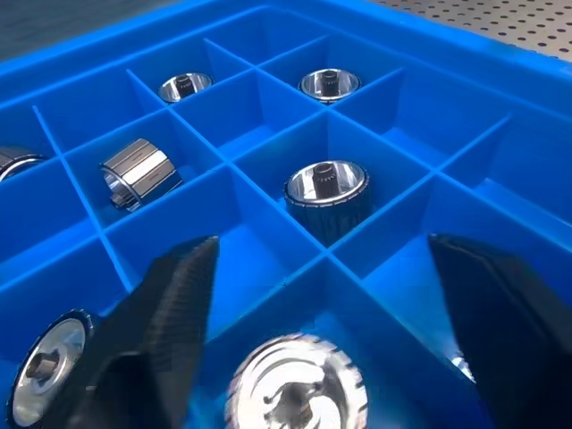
Tell which is farther away: the spot at pixel (531, 306) or the spot at pixel (372, 303). Reply in plain English. The spot at pixel (372, 303), it's more distant.
Which is closer to the camera if you compare the spot at pixel (445, 167) and the spot at pixel (157, 283)? Reply in plain English. The spot at pixel (157, 283), I think.
Give me the range from the camera to the spot at pixel (381, 283). A rough figure will do. Reply in plain English. 14 cm from the camera.
Are the camera and the spot at pixel (349, 217) separated by more than 30 cm? no
how far away is the spot at pixel (349, 217) from the spot at pixel (29, 207)
A rough figure will do. Reply in plain English. About 14 cm.
How far does the spot at pixel (531, 306) sit from the spot at pixel (157, 283)? A rough figure will do. Reply in plain English. I'd say 7 cm.
How far does the spot at pixel (381, 283) sit from the spot at pixel (372, 303)? A rough figure will do. Reply in plain English. The distance is about 4 cm.
